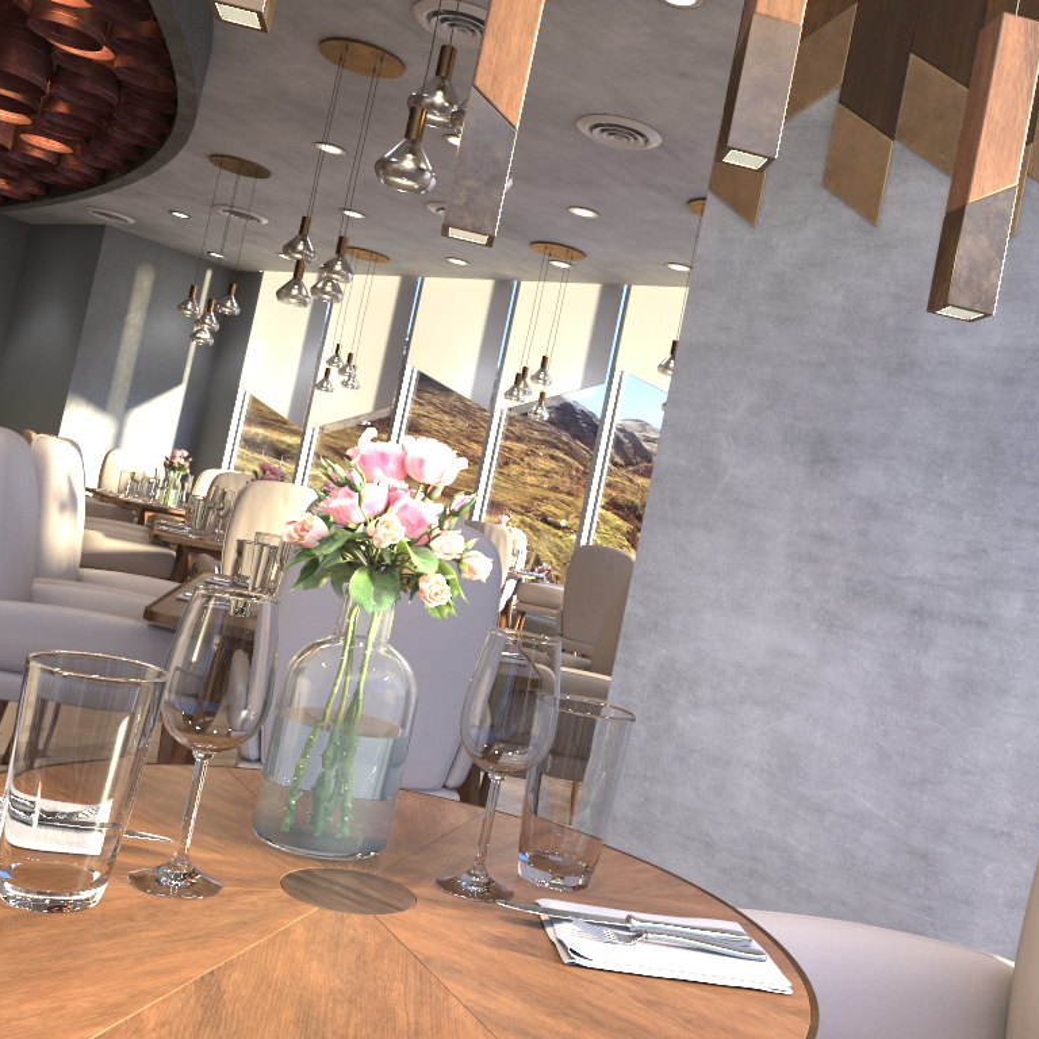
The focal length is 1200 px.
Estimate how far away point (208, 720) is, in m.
0.951
